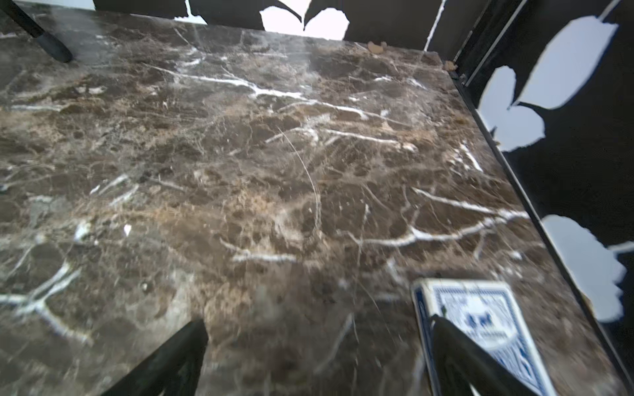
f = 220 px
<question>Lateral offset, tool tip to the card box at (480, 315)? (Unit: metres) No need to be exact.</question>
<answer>0.11 m right</answer>
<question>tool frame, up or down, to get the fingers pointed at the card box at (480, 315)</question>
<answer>down</answer>
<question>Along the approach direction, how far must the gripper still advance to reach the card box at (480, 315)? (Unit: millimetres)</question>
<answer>42 mm</answer>
